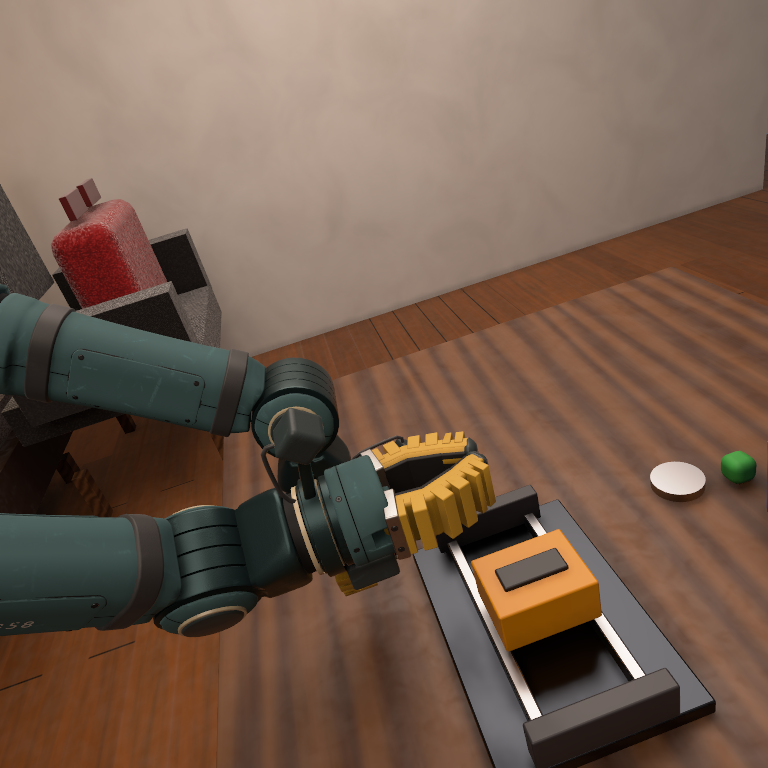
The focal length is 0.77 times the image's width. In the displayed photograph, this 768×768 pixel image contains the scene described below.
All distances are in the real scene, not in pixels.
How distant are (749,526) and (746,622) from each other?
0.12 meters

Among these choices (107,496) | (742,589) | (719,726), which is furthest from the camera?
(107,496)

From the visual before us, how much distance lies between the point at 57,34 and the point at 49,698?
2569 millimetres

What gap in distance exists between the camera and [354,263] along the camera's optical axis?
328.9cm

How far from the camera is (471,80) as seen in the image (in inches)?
118.38

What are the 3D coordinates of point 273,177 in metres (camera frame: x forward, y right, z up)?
(3.002, -0.553, 1.033)

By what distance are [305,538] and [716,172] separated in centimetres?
396.7

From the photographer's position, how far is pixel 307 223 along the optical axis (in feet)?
10.30

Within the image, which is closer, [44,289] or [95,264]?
[95,264]

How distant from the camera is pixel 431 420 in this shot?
0.91 m

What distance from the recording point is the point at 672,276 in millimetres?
1125

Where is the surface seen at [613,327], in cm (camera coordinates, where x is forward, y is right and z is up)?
(101.8, 38.9, 9.6)

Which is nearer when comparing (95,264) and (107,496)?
(95,264)

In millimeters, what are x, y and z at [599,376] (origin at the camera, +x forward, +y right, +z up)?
(904, 325, 11)

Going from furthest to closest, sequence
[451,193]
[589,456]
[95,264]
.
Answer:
1. [451,193]
2. [95,264]
3. [589,456]

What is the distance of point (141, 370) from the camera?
444 mm

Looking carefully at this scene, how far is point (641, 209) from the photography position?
3.53 meters

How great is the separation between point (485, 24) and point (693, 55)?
1193mm

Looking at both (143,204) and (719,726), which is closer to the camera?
(719,726)

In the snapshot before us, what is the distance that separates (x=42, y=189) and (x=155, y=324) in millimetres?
1388

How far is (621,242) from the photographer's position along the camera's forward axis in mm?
3486

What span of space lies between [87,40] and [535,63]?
2100 mm

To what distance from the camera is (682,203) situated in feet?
11.72
